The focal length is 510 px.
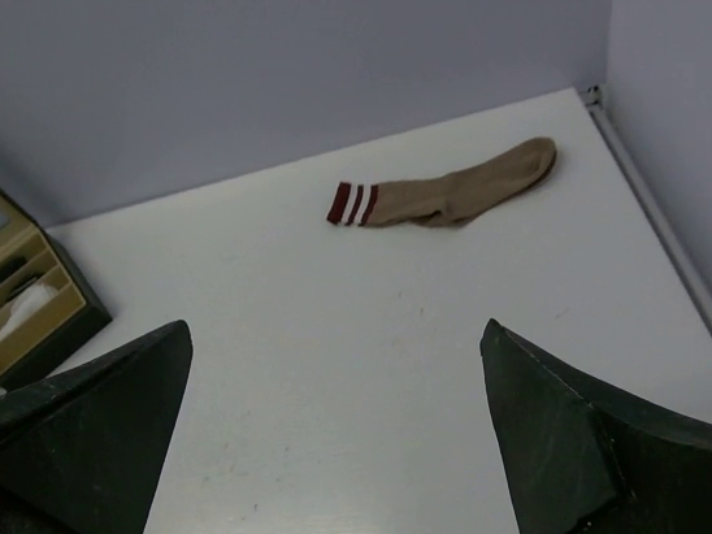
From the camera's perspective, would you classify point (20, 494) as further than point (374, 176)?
No

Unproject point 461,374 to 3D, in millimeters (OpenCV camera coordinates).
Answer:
(109, 112, 527)

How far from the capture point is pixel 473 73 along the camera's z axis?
715 millimetres

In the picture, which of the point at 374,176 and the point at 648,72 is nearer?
the point at 648,72

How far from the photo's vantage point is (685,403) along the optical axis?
0.453 metres

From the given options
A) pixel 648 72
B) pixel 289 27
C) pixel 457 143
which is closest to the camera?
pixel 648 72

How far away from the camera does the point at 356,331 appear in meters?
0.594

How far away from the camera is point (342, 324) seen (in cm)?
60.6

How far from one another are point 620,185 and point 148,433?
24.67 inches

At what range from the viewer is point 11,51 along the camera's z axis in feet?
2.151

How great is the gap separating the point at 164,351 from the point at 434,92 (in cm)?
68.5

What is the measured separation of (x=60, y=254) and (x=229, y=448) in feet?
1.506

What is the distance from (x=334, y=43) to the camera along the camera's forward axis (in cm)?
67.1

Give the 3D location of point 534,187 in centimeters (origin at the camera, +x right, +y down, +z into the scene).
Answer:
(22.5, -10.0, 64.4)

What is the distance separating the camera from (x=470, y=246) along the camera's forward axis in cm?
61.9

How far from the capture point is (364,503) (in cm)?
48.0

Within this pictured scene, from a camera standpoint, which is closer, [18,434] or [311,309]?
[18,434]

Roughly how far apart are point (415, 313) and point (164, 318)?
0.346 metres

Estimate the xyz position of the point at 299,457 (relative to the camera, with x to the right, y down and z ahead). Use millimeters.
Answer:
(-59, 197, 524)

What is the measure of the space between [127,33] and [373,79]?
1.064 feet

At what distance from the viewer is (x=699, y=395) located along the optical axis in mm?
453

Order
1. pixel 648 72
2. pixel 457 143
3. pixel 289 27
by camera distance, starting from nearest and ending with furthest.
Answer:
pixel 648 72 < pixel 289 27 < pixel 457 143

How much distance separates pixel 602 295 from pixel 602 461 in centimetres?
50.8
